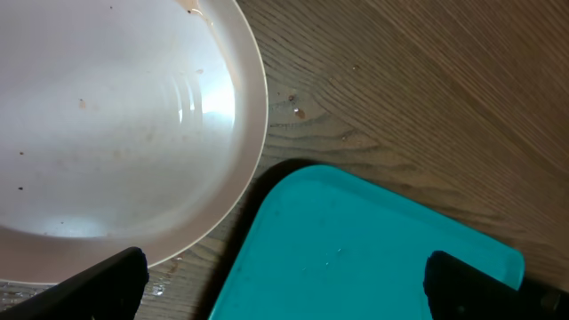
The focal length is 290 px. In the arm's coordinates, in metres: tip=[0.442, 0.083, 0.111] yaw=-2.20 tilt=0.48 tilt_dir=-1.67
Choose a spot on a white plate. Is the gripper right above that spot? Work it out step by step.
White plate: at (133, 85)
Spot straight below the gripper: (216, 177)
Gap right in the image ~ -0.044 m
Gap up in the image ~ 0.059 m
Image right, in the arm's axes = (cos(yaw), sin(yaw)) = (cos(-2.20), sin(-2.20)) = (-0.589, -0.808)
Image up, in the arm's axes = (-sin(yaw), cos(yaw)) = (0.808, -0.589)
Move = gap right * image right + gap up * image up = -0.044 * (-0.589, -0.808) + 0.059 * (0.808, -0.589) = (0.074, 0.001) m
New position = tip + move = (0.442, 0.083) + (0.074, 0.001) = (0.516, 0.084) m
Length of the move = sqrt(0.074**2 + 0.001**2) = 0.074 m
Lined up (within 0.02 m)? 0.074 >= 0.02, so no
